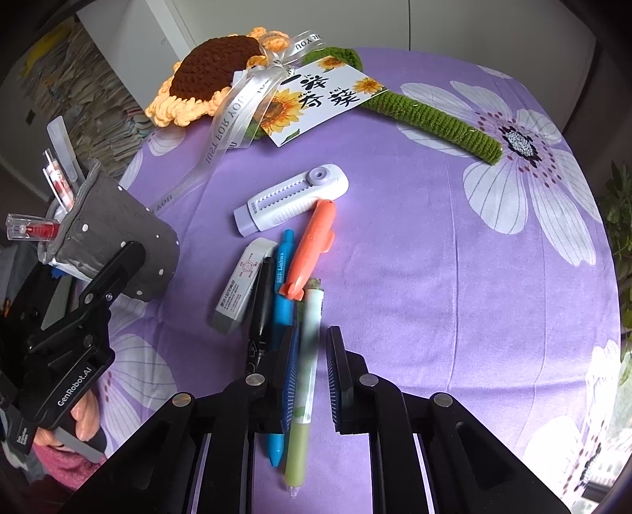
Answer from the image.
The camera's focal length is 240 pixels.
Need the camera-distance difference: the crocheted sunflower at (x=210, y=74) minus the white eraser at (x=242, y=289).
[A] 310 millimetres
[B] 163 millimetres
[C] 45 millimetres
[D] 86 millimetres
C
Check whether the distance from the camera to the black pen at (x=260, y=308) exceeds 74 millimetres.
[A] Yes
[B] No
A
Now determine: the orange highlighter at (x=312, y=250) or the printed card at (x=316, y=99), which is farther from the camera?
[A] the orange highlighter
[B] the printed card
B
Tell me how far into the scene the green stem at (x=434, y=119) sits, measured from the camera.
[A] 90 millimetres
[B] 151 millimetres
B
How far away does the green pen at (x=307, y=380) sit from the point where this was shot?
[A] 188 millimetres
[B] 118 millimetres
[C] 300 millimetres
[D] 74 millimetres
B
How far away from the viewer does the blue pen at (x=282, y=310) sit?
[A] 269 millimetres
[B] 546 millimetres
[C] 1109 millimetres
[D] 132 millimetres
D
